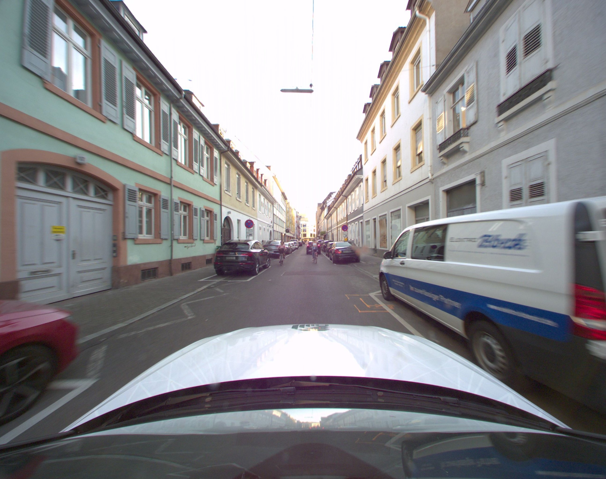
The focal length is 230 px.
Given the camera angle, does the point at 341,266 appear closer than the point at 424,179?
No

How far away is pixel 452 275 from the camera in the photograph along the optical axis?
2923mm

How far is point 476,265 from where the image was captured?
2.54 m

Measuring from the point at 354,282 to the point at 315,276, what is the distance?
197cm

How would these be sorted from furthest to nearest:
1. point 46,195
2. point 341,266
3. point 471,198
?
point 341,266, point 471,198, point 46,195

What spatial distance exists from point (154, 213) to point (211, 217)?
518 cm

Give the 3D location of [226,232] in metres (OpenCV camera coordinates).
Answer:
(-6.23, -0.47, 17.46)

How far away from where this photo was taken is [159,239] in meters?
9.16

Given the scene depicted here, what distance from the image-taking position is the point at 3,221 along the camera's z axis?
4466 millimetres

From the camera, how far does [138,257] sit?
26.4ft

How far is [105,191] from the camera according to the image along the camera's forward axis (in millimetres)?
7296

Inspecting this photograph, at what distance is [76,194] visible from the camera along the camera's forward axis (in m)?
6.11

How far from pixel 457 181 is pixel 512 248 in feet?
24.8

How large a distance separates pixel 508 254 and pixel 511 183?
18.5 ft

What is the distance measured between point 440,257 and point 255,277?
7.82 meters

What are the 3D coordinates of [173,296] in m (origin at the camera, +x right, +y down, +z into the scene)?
(-3.84, 1.64, 6.52)

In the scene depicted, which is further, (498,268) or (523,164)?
(523,164)

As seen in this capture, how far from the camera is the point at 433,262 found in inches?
134

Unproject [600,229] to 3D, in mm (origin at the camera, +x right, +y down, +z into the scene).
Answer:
(2160, -62, 1669)

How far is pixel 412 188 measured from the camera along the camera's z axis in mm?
11977

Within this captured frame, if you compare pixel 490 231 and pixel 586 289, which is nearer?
pixel 586 289

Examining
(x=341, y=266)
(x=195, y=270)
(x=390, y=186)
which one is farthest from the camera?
(x=390, y=186)

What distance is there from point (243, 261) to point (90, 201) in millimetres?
5182
